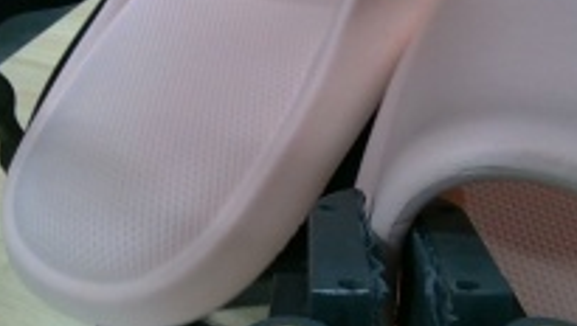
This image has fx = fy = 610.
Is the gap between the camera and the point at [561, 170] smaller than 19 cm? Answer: Yes.
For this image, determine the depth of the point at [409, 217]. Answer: 9.3 cm.
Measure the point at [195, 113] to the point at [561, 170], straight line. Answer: 12.3 cm.
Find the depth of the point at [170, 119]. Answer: 18.5 cm.
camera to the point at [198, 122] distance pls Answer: 18.3 cm.
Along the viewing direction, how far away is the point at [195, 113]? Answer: 18.5 cm.
